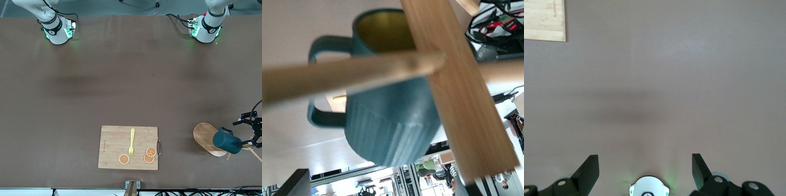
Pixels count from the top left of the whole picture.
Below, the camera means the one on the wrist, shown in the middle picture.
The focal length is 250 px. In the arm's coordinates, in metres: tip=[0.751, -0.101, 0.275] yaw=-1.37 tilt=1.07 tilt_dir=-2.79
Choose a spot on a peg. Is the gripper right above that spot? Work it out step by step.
Peg: at (339, 74)
Where the gripper would land: (373, 144)
Offset right in the image ≈ -0.002 m
Offset up in the image ≈ 0.085 m
Image right, in the arm's axes = (cos(yaw), sin(yaw)) = (cos(-1.37), sin(-1.37)) = (0.199, -0.980)
Image up, in the arm's axes = (-sin(yaw), cos(yaw)) = (0.980, 0.199)
Move = offset right × image right + offset up × image up = -0.002 × (0.199, -0.980) + 0.085 × (0.980, 0.199) = (0.083, 0.019) m
Goal = tip + move = (0.751, -0.101) + (0.083, 0.019) = (0.834, -0.082) m
Length of the move = √(0.083² + 0.019²) = 0.085 m
Lined up (within 0.02 m)? 0.085 ≥ 0.02, so no
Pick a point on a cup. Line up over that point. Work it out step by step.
Cup: at (390, 120)
Where the gripper would land: (373, 144)
Offset right in the image ≈ 0.016 m
Offset up in the image ≈ 0.024 m
Image right, in the arm's axes = (cos(yaw), sin(yaw)) = (cos(-1.37), sin(-1.37)) = (0.199, -0.980)
Image up, in the arm's axes = (-sin(yaw), cos(yaw)) = (0.980, 0.199)
Move = offset right × image right + offset up × image up = 0.016 × (0.199, -0.980) + 0.024 × (0.980, 0.199) = (0.027, -0.011) m
Goal = tip + move = (0.751, -0.101) + (0.027, -0.011) = (0.778, -0.112) m
Length of the move = √(0.027² + (-0.011)²) = 0.029 m
Already lined up (within 0.02 m)? 0.029 ≥ 0.02, so no
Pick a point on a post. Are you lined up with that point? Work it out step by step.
Post: at (448, 62)
Where the gripper would land: (373, 144)
Offset right in the image ≈ 0.052 m
Offset up in the image ≈ 0.063 m
Image right, in the arm's axes = (cos(yaw), sin(yaw)) = (cos(-1.37), sin(-1.37)) = (0.199, -0.980)
Image up, in the arm's axes = (-sin(yaw), cos(yaw)) = (0.980, 0.199)
Move = offset right × image right + offset up × image up = 0.052 × (0.199, -0.980) + 0.063 × (0.980, 0.199) = (0.072, -0.038) m
Goal = tip + move = (0.751, -0.101) + (0.072, -0.038) = (0.823, -0.139) m
Length of the move = √(0.072² + (-0.038)²) = 0.081 m
Lined up (within 0.02 m)? 0.081 ≥ 0.02, so no
